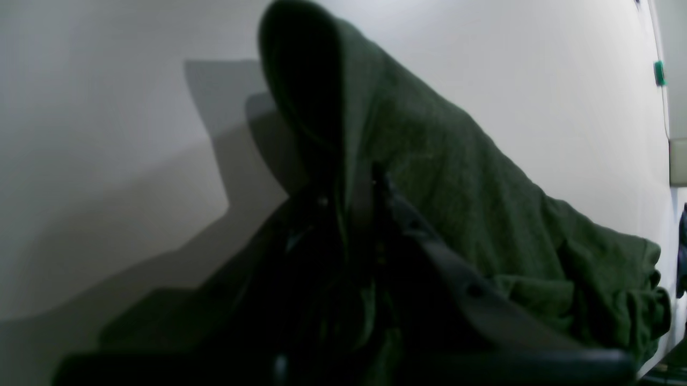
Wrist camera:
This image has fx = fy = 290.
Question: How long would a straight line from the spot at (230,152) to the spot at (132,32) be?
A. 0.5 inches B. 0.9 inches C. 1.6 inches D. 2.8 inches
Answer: C. 1.6 inches

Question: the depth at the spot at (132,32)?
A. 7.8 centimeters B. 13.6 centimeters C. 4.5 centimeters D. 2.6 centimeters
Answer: A. 7.8 centimeters

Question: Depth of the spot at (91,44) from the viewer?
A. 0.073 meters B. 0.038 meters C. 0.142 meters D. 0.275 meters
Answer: A. 0.073 meters

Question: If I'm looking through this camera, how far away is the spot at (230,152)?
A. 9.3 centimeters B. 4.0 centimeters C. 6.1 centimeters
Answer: A. 9.3 centimeters

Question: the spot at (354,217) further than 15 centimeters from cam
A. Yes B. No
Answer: B. No

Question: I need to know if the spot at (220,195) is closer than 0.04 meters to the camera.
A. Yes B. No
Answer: B. No

